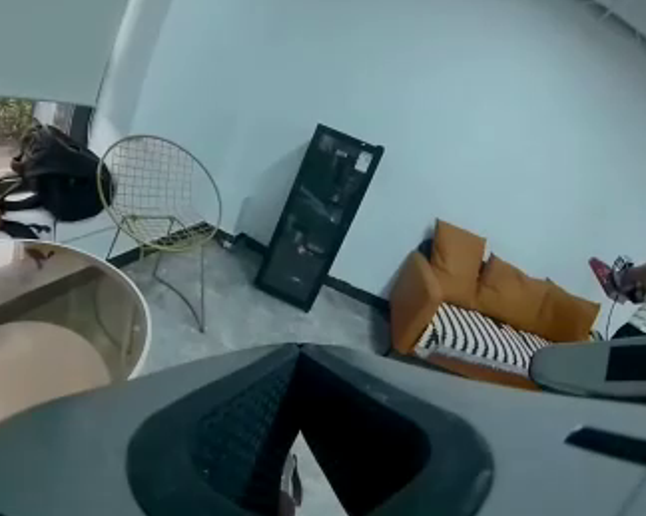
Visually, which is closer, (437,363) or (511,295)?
(437,363)

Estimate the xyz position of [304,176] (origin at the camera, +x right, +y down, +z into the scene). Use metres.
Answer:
(-0.099, -0.440, 1.572)

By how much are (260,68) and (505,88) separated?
1638 millimetres

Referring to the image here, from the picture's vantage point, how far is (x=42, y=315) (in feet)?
2.32

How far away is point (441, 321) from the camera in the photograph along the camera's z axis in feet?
5.12

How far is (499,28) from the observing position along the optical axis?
57.64 inches

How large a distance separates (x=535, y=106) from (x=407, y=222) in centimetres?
116.5

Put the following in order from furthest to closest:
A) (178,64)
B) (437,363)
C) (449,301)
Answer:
(449,301), (437,363), (178,64)

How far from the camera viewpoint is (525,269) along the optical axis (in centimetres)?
199.8

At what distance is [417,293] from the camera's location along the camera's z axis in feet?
5.32

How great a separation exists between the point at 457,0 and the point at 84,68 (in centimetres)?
214.0

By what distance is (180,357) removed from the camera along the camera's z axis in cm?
113.2

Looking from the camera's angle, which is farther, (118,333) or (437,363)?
(437,363)

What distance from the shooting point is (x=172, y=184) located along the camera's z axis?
141.7cm

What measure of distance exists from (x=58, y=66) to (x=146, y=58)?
335mm

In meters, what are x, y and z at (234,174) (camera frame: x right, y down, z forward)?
(-0.633, -0.591, 2.019)

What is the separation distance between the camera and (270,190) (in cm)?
203.6

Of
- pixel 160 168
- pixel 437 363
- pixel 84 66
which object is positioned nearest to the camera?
pixel 84 66

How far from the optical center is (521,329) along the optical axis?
1877mm

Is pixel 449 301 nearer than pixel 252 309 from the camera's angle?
No

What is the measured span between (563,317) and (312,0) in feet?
8.95

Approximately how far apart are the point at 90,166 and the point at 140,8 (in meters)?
0.67

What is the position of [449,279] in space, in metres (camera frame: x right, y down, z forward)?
(0.766, 0.146, 1.794)
